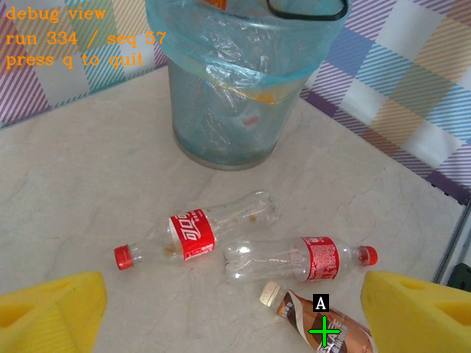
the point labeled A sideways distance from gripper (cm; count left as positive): -11.1
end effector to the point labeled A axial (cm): 16.0
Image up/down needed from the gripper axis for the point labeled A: down
